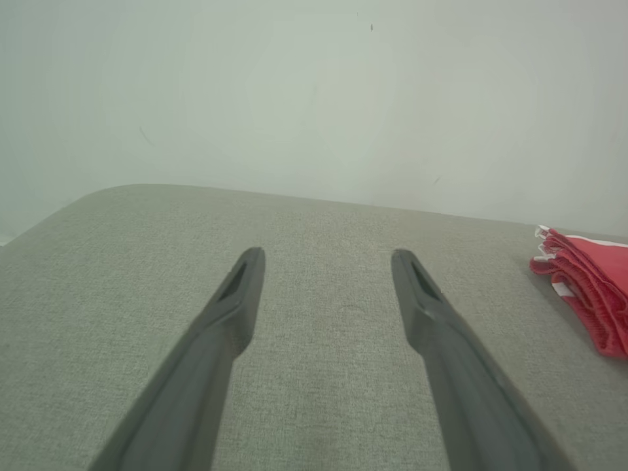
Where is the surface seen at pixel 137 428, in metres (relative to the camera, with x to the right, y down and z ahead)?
(-0.031, 0.034, 0.053)

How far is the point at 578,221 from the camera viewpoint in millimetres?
693

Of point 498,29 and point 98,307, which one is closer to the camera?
point 98,307

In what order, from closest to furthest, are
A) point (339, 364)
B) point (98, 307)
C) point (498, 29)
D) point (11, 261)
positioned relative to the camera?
1. point (339, 364)
2. point (98, 307)
3. point (11, 261)
4. point (498, 29)

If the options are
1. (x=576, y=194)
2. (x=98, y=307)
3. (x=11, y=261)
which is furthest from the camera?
(x=576, y=194)

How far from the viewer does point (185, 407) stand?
0.059 m

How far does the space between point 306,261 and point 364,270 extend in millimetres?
59

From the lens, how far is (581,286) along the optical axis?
273 millimetres

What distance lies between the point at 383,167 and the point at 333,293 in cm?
43.8

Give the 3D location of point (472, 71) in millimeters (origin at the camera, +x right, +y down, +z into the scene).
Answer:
(286, -296, 569)

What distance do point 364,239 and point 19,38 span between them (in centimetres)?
70.9

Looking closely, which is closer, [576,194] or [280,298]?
[280,298]

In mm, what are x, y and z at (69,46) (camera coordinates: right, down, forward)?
(-437, -339, 555)

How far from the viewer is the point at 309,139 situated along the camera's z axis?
0.631 m

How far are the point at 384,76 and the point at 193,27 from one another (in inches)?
13.54

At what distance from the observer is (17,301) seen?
0.822ft

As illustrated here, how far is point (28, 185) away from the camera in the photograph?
0.679 meters

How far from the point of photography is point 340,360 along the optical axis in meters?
0.224

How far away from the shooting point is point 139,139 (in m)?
0.634

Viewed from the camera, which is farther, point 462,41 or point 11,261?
point 462,41

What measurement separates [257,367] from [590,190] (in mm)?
799

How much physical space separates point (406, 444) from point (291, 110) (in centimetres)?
56.7

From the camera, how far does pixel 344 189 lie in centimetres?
67.7
